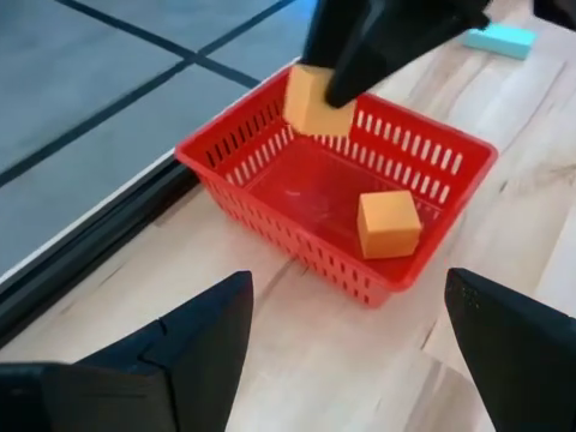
spatial distance the point at (x=547, y=252) to the point at (x=195, y=126) (feet): 5.2
the point at (x=547, y=252) range from camera (feet): 0.8
the point at (x=282, y=53) z distance from camera (feet): 6.5
the point at (x=195, y=126) camera depth (feet): 5.5
the point at (x=562, y=75) depth estimate (feet): 1.1
